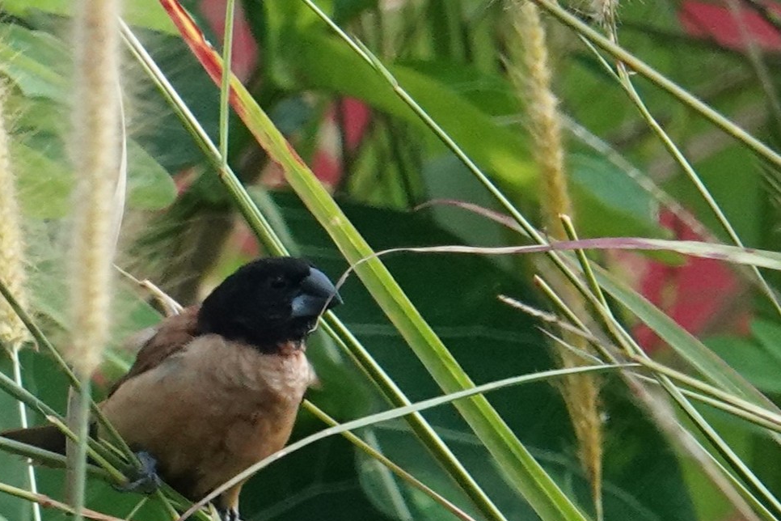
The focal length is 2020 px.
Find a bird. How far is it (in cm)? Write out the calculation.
Position in the image: (215, 383)
Endpoints: (128, 487), (320, 272)
Span in pixels = √((320 - 128)² + (487 - 272)²) = 288 px
True span ≈ 6.6 cm
Distance from the camera = focal length × true span / span in pixels = 2020 × 6.6 / 288 = 46.3 cm
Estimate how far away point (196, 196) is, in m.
0.536
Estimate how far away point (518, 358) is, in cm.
51.9
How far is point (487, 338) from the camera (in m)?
0.519
